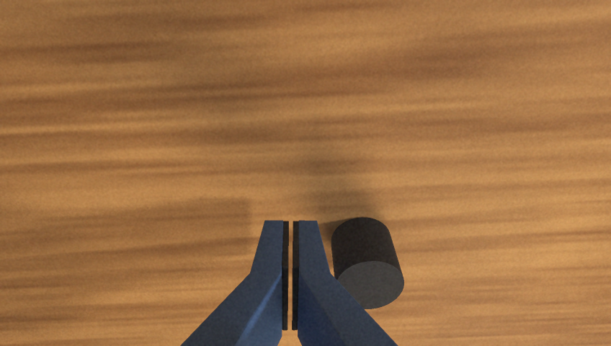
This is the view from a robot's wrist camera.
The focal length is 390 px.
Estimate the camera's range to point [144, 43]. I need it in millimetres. 93 mm
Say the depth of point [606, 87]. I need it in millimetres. 100 mm
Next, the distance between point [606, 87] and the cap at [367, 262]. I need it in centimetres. 7.6 cm
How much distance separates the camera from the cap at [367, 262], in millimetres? 104 mm
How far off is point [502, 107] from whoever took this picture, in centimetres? 10.2 cm
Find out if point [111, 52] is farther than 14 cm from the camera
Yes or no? no
